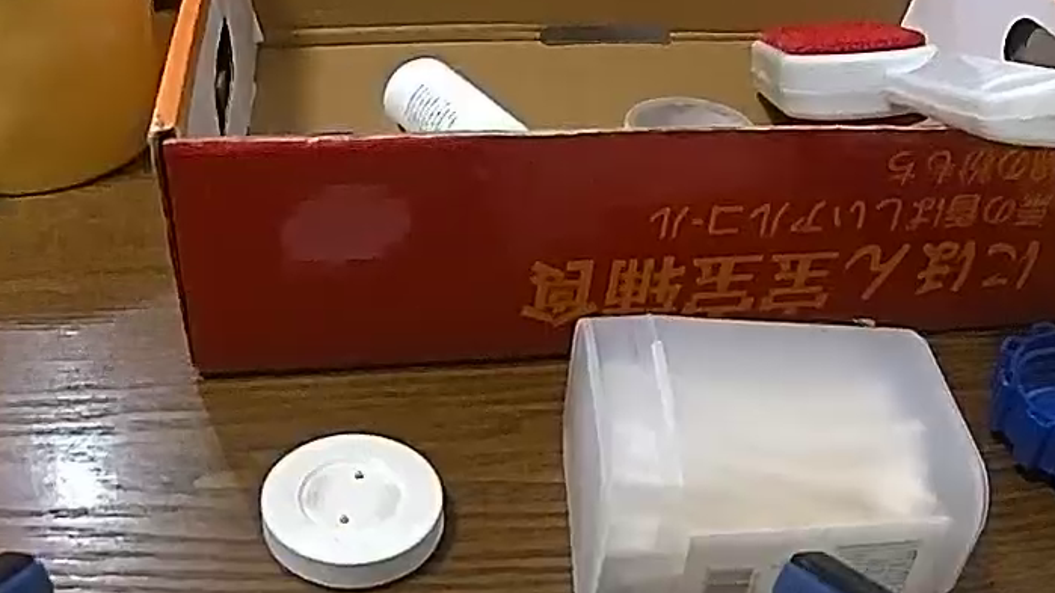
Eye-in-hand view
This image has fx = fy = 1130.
Keeping the white disc @ 353,506 where it is, which way must the red-and-white brush @ 904,80 be moved to reach it, right or left? -> left
In the wrist camera image, does the translucent plastic case @ 768,465 need to be moved right or left to be at the white disc @ 353,506? -> left
Can you confirm whether the white disc @ 353,506 is wider than 6 centimetres? Return a boolean. -> false
Take the red-and-white brush @ 904,80 as the reference point: in the frame, is the translucent plastic case @ 768,465 up or down from it? -> down
Which way does the white disc @ 353,506 have to go in the picture to reach the red-and-white brush @ 904,80? Up or down? -> up
